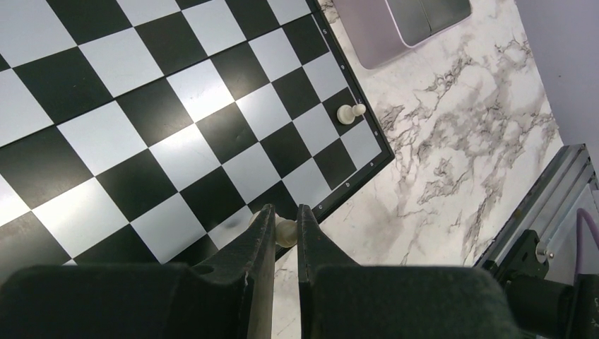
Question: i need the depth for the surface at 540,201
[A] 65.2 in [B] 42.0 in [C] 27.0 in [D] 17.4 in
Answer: D

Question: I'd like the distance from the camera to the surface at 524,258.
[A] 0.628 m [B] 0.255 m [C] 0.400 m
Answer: C

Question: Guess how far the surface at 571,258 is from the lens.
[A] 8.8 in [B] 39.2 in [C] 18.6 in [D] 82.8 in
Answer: C

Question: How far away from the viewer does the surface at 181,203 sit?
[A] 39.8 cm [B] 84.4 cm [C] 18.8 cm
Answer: C

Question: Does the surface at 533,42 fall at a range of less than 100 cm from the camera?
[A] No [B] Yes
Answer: B

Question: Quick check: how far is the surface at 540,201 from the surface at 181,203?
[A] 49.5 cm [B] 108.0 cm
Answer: A

